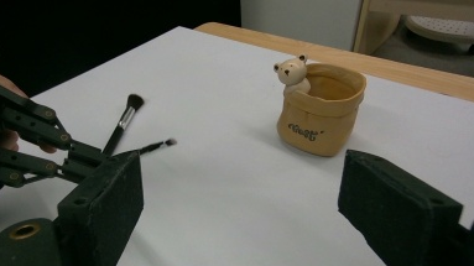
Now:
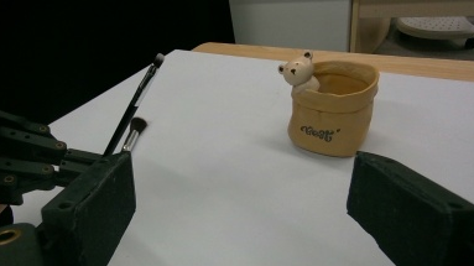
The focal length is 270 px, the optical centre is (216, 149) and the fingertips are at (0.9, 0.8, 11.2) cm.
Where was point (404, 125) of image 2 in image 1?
[384, 132]
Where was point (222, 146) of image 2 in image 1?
[214, 133]
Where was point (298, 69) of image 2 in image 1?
[292, 71]
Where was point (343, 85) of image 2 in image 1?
[333, 89]
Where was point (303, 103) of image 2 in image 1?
[293, 102]
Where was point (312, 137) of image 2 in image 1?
[298, 135]
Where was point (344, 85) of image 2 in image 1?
[334, 89]
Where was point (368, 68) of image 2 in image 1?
[357, 76]
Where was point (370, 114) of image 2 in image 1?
[353, 120]
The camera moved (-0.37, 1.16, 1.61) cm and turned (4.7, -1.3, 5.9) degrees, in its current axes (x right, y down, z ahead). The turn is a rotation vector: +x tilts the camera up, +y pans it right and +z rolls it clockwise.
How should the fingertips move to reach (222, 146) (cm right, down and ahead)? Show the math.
Same point in image 1: (214, 133)
Lens distortion: small
With the camera's turn undone = (214, 133) rotated by (-4.7, 1.3, -5.9) degrees = (220, 155)
Parallax in y = 155 - 146 = 9 px, too small to triangulate
Depth ≈ 33.9 cm
Right of the camera = (x - centre x) × depth / focal length = (222 - 216) × 33.9 / 270 = 0.8 cm
Down from the camera = (y - centre y) × depth / focal length = (146 - 149) × 33.9 / 270 = -0.4 cm
From the fingertips = (right, down, depth) - fingertips = (0.8, -0.4, 33.9) - (0.9, 0.8, 11.2) = (-0.1, -1.2, 22.7) cm
Between the fingers? no
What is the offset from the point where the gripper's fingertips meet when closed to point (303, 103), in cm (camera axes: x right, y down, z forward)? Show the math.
Same point in image 1: (293, 102)
Lens distortion: small, but the parallax is too slight for a reliable depth
Depth ≈ 25.7 cm
Right of the camera = (x - centre x) × depth / focal length = (303 - 216) × 25.7 / 270 = 8.3 cm
Down from the camera = (y - centre y) × depth / focal length = (103 - 149) × 25.7 / 270 = -4.4 cm
From the fingertips = (right, down, depth) - fingertips = (8.3, -4.4, 25.7) - (0.9, 0.8, 11.2) = (7.4, -5.2, 14.5) cm
Between the fingers? no
